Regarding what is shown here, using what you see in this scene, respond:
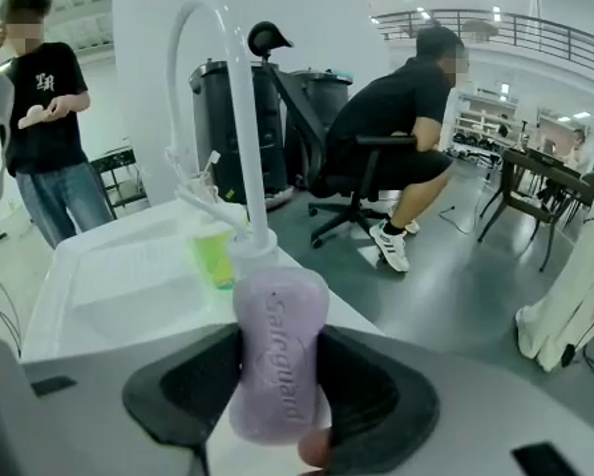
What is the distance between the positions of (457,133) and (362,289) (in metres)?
5.263

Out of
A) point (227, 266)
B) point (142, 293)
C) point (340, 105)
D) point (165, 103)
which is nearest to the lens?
point (227, 266)

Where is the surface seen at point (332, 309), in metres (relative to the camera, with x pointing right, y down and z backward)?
(0.044, 0.087, -0.237)

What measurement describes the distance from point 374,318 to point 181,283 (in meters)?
0.720

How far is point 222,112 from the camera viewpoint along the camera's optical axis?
103.6 cm

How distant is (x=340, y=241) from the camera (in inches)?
46.65

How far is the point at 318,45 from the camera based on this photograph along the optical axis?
164.0 centimetres

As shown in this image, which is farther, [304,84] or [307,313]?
[304,84]

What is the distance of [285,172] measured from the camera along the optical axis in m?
1.507

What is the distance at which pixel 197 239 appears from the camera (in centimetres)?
23.2

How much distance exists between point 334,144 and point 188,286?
0.798 m

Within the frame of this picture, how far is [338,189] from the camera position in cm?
93.5

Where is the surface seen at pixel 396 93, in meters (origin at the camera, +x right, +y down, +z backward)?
(0.390, -0.547, -0.632)

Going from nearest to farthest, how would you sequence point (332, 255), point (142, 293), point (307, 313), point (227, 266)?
point (307, 313)
point (227, 266)
point (142, 293)
point (332, 255)

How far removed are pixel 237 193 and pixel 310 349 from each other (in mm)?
1344

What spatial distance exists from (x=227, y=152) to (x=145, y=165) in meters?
0.520

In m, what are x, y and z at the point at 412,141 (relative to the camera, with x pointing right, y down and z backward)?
(0.445, -0.363, -0.671)

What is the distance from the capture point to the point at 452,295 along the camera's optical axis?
2.753 feet

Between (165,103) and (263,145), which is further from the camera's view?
(263,145)

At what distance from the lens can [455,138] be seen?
3.792 meters

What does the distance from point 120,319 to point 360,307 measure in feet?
2.671

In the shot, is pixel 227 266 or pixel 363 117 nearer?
pixel 227 266

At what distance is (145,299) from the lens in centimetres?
33.5
